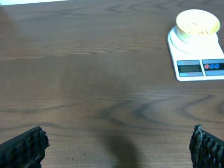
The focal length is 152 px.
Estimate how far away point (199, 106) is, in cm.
38.8
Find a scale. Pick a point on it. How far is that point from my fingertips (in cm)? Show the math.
Where the fingertips would meet: pixel (118, 137), depth ≈ 9.5 cm
Scale: pixel (174, 44), depth ≈ 46.5 cm
Ahead = object depth - fingertip depth = 46.5 - 9.5 = 37.0 cm
Right of the fingertips ≈ 17.0 cm
Down from the fingertips ≈ -15.6 cm
Straight-line distance = √(ahead² + right² + down²) = √(37.0² + 17.0² + (-15.6)²) = 43.6 cm
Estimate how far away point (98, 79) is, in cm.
44.9
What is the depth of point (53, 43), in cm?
54.5
